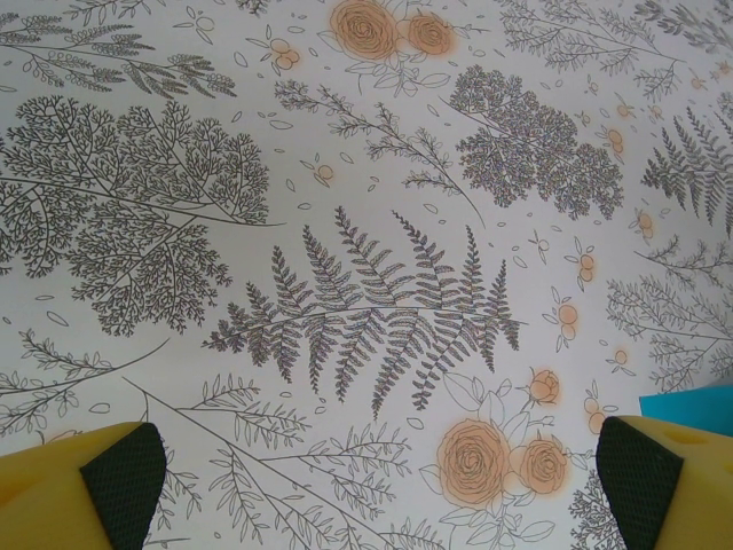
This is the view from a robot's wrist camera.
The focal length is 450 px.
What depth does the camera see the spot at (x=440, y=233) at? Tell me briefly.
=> Measured from the camera, the spot at (x=440, y=233) is 0.238 m away.
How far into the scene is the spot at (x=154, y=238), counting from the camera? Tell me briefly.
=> From where the picture was taken, the spot at (x=154, y=238) is about 0.192 m away.
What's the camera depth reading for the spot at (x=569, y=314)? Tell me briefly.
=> The camera is separated from the spot at (x=569, y=314) by 0.254 m.
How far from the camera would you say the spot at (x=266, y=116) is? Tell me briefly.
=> In camera coordinates, the spot at (x=266, y=116) has a depth of 0.221 m.
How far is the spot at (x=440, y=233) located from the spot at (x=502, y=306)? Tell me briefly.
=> A string stretched from the spot at (x=440, y=233) to the spot at (x=502, y=306) would measure 0.052 m.
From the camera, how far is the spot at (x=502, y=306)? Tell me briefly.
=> Looking through the camera, the spot at (x=502, y=306) is about 0.241 m away.
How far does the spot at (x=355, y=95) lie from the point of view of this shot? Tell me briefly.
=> The spot at (x=355, y=95) is at a depth of 0.240 m.
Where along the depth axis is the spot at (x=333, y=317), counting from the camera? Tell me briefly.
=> The range from the camera to the spot at (x=333, y=317) is 0.210 m.
